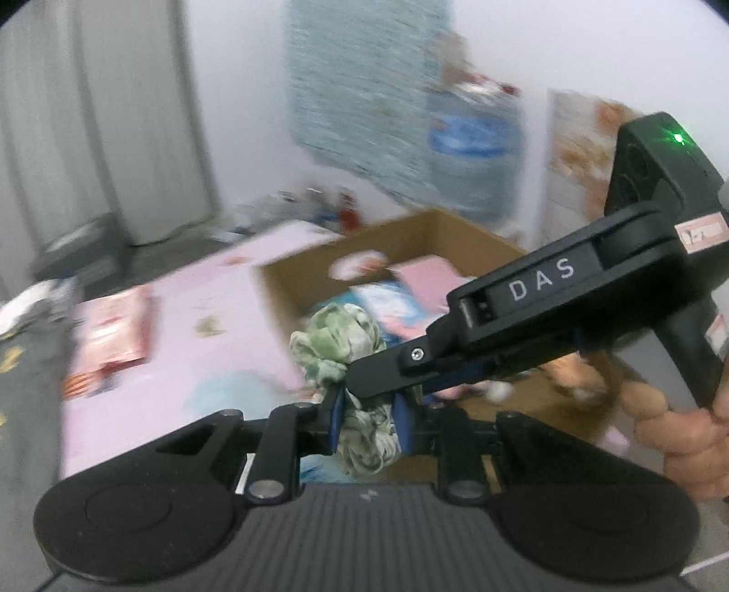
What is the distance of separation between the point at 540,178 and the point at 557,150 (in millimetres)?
234

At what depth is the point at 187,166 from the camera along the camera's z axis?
6.266 feet

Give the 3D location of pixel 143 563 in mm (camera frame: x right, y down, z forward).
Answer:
(-35, 40, 33)

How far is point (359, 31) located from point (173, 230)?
176.9 cm

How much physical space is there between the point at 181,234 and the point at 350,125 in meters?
1.392

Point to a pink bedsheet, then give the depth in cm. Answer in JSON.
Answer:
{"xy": [192, 355], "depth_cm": 45.3}

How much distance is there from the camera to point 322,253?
44.0 centimetres

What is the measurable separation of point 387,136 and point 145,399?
127.9 centimetres

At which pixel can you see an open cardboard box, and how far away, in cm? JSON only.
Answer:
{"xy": [428, 232], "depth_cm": 51.2}

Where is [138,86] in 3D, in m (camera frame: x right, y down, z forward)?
(-1.438, -1.413, 1.442)

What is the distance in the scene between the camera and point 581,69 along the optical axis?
21.05 inches

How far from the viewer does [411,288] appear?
464 mm

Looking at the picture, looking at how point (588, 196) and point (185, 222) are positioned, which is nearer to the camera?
point (588, 196)

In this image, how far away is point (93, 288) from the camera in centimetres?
151.2

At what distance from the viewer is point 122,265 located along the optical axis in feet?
5.240

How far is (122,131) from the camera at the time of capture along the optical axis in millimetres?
1552

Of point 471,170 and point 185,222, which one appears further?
point 185,222

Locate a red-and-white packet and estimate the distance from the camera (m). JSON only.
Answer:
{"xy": [114, 337], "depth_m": 0.424}

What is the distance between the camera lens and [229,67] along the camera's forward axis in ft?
4.985

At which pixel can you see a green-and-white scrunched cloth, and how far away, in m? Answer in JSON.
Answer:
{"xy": [340, 346], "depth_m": 0.152}

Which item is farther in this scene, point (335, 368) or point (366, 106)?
point (366, 106)
